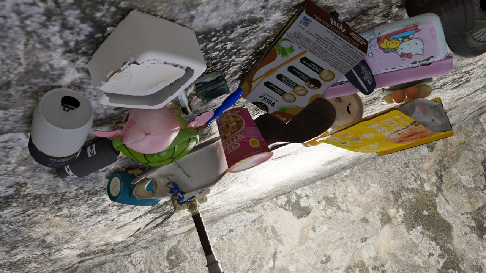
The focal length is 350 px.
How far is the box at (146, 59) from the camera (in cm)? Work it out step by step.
Opposite edges: (87, 63), (206, 63)
Physical size ≈ 13.4 cm
Size in the image = 206 - 87 = 119 px
Distance from the camera = focal length * physical size / size in the image = 350 * 13.4 / 119 = 39.4 cm
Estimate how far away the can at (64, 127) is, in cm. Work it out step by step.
Opposite edges: (60, 88), (60, 167)
Physical size ≈ 10.1 cm
Size in the image = 167 - 88 = 79 px
Distance from the camera = focal length * physical size / size in the image = 350 * 10.1 / 79 = 44.7 cm
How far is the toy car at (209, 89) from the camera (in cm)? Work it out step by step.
Opposite edges: (195, 93), (226, 81)
Physical size ≈ 5.0 cm
Size in the image = sqrt((226 - 195)^2 + (93 - 81)^2) = 33 px
Distance from the camera = focal length * physical size / size in the image = 350 * 5.0 / 33 = 53.0 cm
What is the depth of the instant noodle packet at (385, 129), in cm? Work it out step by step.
Opposite edges: (318, 140), (443, 105)
Physical size ≈ 24.4 cm
Size in the image = sqrt((443 - 318)^2 + (140 - 105)^2) = 130 px
Distance from the camera = focal length * physical size / size in the image = 350 * 24.4 / 130 = 65.7 cm
